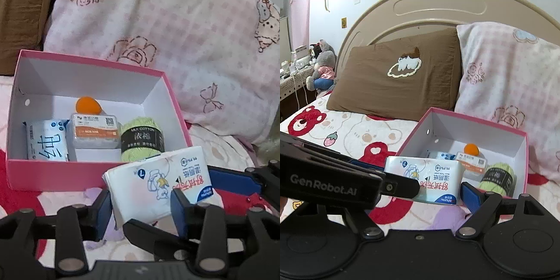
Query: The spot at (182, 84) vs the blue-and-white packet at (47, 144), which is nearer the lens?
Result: The blue-and-white packet at (47, 144)
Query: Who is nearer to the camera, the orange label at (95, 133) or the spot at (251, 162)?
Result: The orange label at (95, 133)
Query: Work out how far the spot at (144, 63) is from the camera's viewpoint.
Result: 49.7 cm
